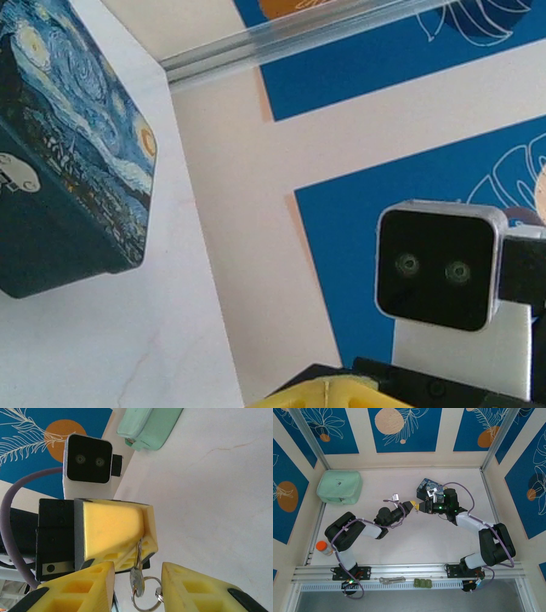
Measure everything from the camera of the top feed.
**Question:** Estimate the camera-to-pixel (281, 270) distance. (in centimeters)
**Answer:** 67.9 cm

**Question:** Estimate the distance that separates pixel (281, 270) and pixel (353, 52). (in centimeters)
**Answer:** 34.6 cm

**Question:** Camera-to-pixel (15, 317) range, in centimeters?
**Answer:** 27.9 cm

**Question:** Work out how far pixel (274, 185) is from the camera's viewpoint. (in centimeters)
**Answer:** 70.8 cm

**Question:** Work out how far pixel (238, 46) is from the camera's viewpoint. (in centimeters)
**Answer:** 74.0 cm

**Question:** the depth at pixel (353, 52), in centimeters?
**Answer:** 72.5 cm

